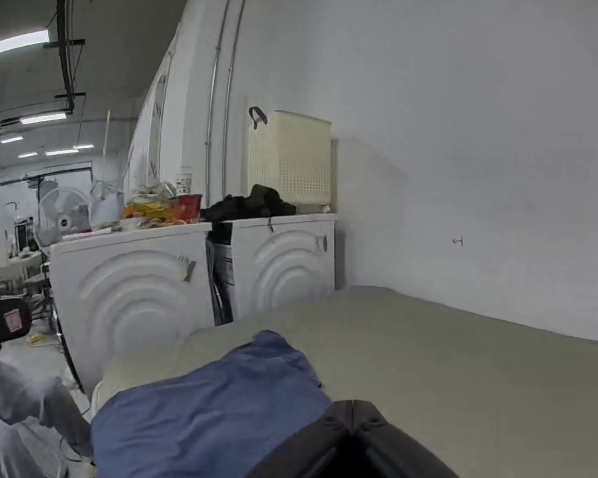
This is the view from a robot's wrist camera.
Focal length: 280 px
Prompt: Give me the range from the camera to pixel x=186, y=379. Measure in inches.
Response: 22 inches.

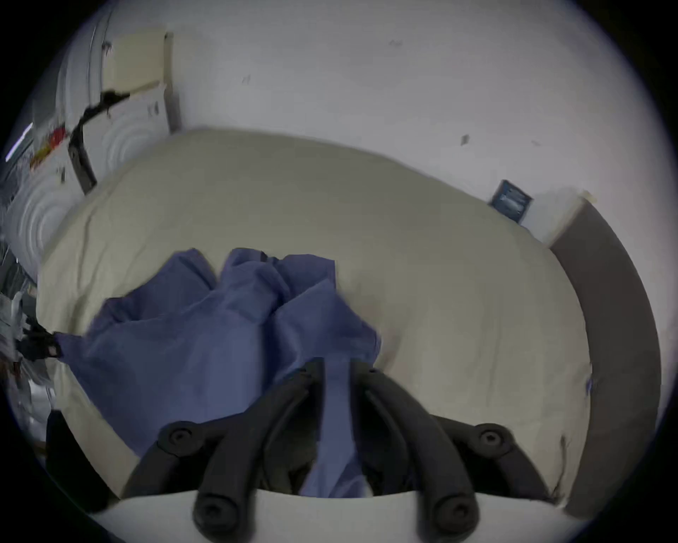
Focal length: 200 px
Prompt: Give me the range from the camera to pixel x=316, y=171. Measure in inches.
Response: 20 inches.

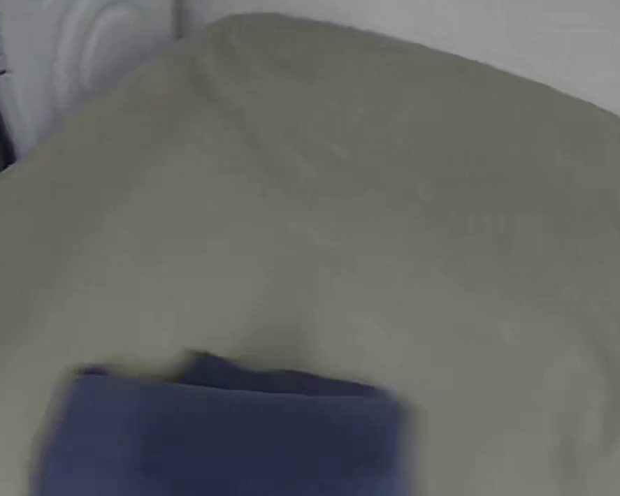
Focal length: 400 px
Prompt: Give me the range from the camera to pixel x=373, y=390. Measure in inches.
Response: 10 inches.

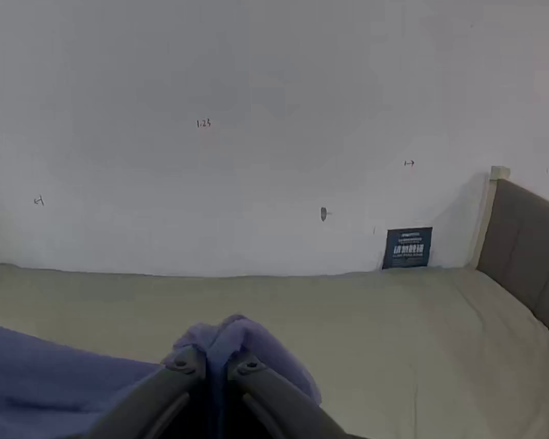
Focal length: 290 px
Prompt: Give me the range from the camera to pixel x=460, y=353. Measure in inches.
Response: 21 inches.

